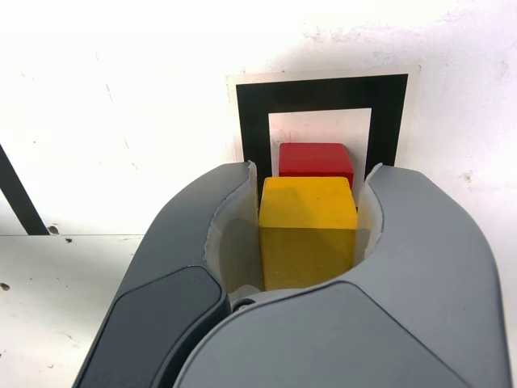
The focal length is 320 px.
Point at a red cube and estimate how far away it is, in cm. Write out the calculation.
Pixel: (315, 158)
Opposite edges: (279, 163), (352, 166)
Span in pixels = √((352 − 279)² + (166 − 163)²) = 73 px
Actual span ≈ 3.9 cm
Depth = focal length × actual span / span in pixels = 320 × 3.9 / 73 = 17.1 cm
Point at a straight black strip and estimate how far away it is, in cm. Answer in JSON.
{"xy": [18, 195], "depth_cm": 24.0}
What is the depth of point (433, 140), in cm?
19.3
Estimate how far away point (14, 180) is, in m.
0.23
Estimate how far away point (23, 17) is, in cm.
17.5
